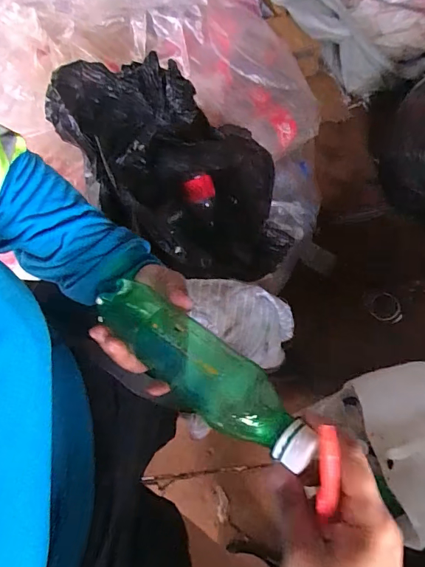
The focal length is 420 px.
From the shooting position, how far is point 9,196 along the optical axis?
1.238ft

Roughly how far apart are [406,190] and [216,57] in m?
0.58

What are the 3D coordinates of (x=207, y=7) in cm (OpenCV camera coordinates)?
(-0.9, -53.3, 80.6)

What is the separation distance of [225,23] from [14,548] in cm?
90.9

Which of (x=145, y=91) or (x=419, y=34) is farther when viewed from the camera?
(x=419, y=34)

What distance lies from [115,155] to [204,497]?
2.322 feet

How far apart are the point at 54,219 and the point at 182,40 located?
0.63 metres

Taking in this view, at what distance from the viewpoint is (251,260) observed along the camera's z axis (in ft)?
2.94

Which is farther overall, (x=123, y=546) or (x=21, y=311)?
(x=123, y=546)

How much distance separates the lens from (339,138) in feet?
3.95

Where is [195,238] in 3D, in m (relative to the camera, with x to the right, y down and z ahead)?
(-0.036, -0.099, 0.906)

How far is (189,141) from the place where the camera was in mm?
775

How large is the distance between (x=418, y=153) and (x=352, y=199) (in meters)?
0.21

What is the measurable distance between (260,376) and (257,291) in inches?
11.15

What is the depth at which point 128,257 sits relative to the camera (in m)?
0.40

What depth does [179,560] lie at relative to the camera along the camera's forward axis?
0.43 m

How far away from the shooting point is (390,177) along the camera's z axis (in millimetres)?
1089

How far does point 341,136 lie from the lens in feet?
3.97

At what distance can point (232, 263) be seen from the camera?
2.956ft

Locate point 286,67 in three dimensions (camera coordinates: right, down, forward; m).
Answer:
(0.160, -0.467, 0.902)

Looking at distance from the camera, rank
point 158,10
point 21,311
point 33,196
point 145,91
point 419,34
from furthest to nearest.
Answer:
1. point 419,34
2. point 158,10
3. point 145,91
4. point 33,196
5. point 21,311

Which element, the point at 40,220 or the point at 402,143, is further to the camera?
the point at 402,143

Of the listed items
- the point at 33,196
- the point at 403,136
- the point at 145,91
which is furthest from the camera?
the point at 403,136
